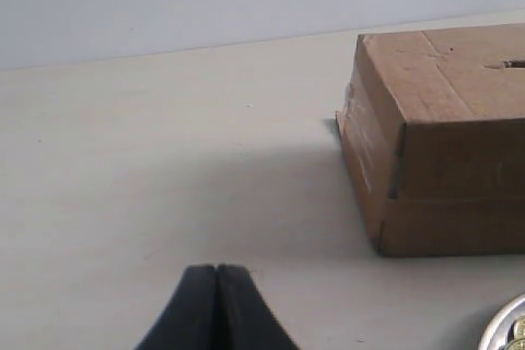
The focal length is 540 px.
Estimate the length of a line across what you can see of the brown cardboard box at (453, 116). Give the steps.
Physical span ≈ 16.2 cm
Opposite edges: (450, 30), (458, 254)
Span in the image = sqrt((458 - 450)^2 + (254 - 30)^2) = 224 px
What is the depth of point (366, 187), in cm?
38.1
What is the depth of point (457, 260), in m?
0.36
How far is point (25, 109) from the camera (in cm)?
58.7
